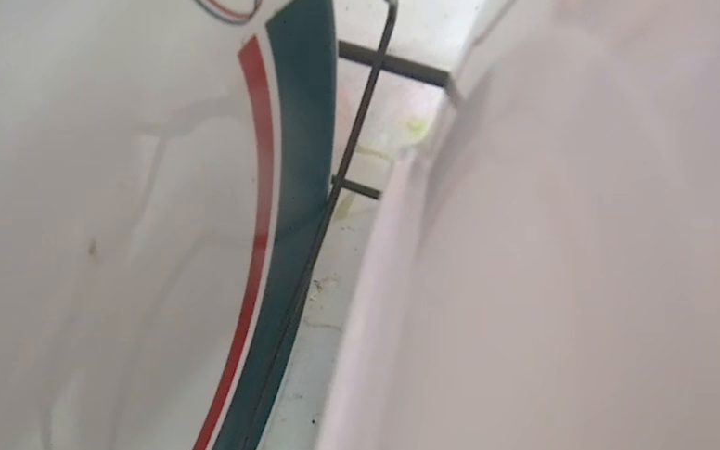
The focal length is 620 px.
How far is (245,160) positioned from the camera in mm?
133

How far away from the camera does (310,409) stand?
7.53 inches

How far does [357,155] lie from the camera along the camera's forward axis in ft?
0.68

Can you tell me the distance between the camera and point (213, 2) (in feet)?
0.36

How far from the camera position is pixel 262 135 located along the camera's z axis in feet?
0.45

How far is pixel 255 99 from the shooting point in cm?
13.1
